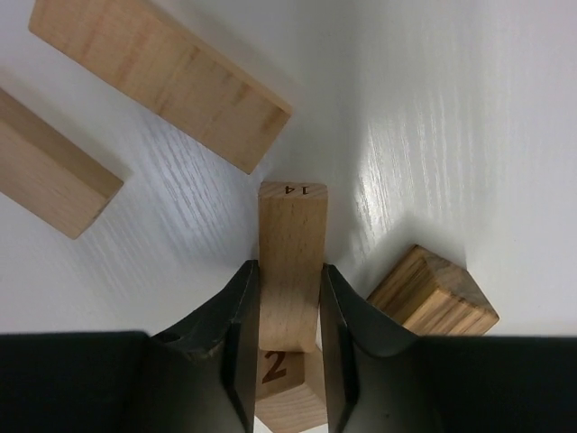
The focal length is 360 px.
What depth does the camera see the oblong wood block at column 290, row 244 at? 127 millimetres.
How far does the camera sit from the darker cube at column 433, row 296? 121 millimetres.
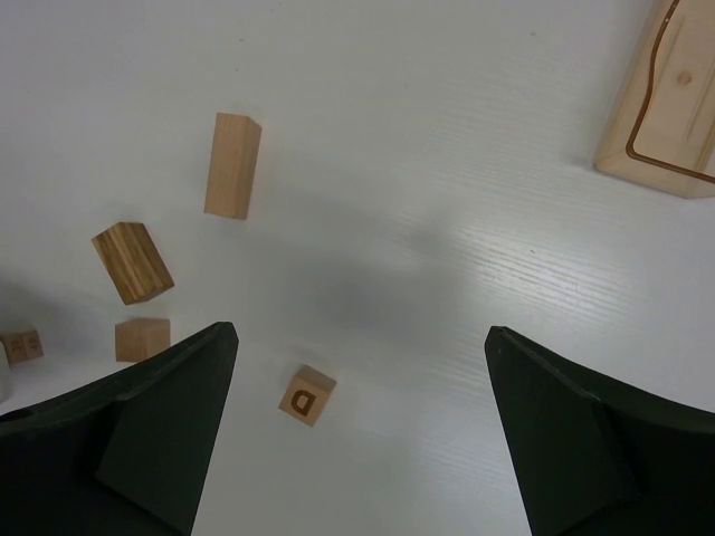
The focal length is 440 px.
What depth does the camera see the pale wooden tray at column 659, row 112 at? 300 millimetres.
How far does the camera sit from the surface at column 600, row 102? 307 millimetres.
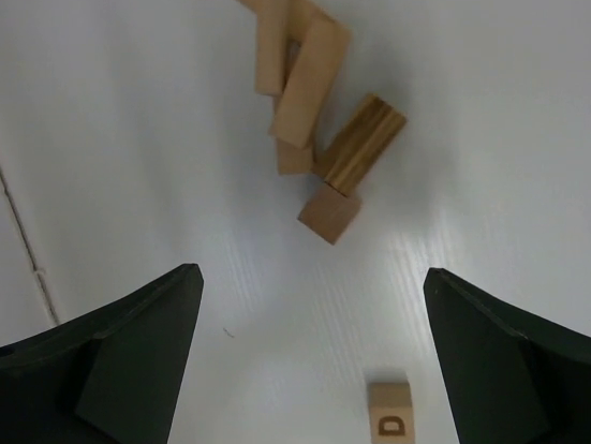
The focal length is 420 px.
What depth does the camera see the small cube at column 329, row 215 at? 267 millimetres.
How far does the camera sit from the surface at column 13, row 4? 314 millimetres.
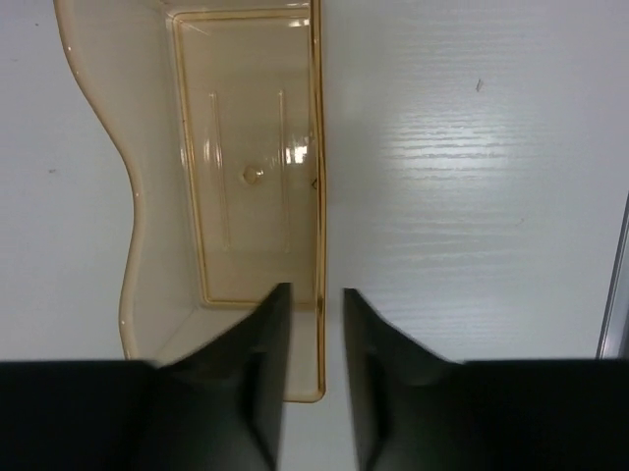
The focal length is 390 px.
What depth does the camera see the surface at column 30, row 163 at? 196 millimetres.
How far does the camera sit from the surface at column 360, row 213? 189 millimetres.
